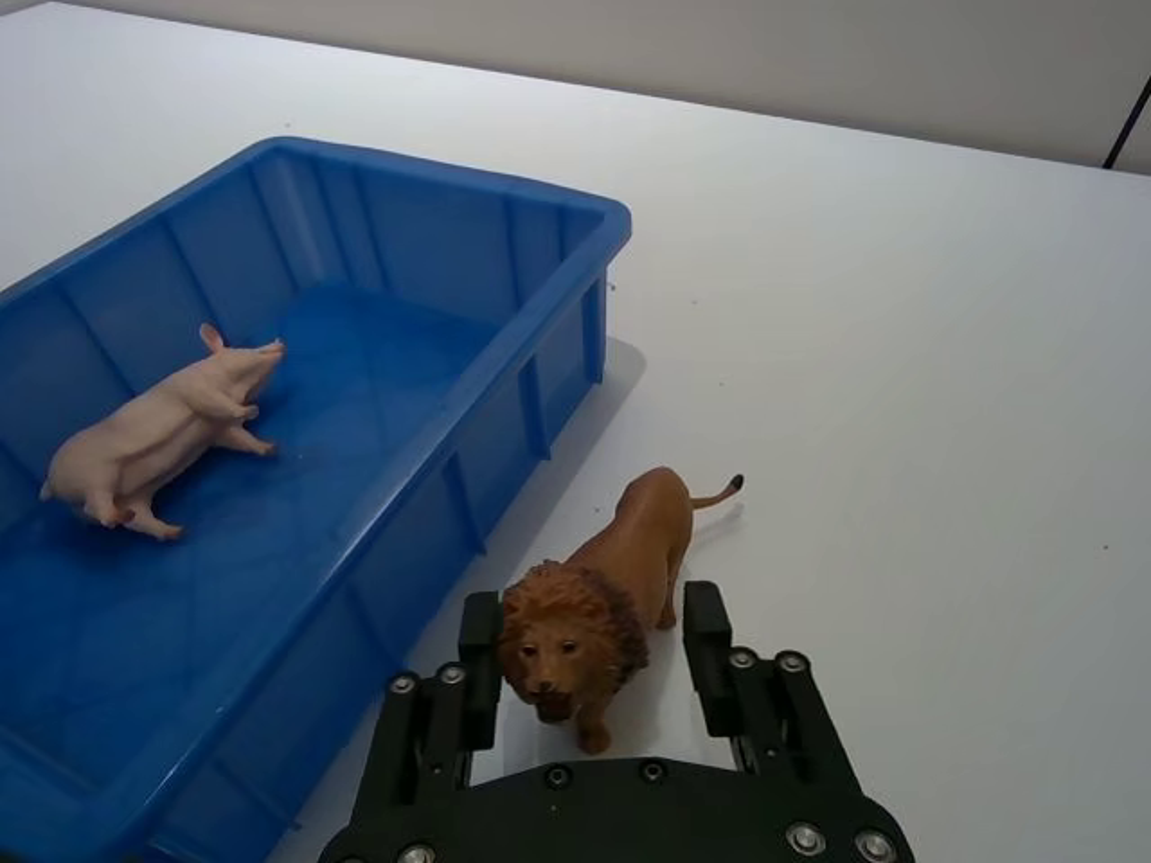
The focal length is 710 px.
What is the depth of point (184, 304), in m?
0.286
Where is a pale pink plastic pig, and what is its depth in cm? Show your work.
Location: (110, 468)
Edges: (88, 517), (283, 352)
Apparent span = √((283 − 88)² + (517 − 352)²) = 255 px
Real span ≈ 9.1 cm
Distance = focal length × real span ÷ apparent span = 710 × 9.1 ÷ 255 = 25.3 cm
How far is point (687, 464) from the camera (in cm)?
26.4
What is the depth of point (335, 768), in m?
0.194
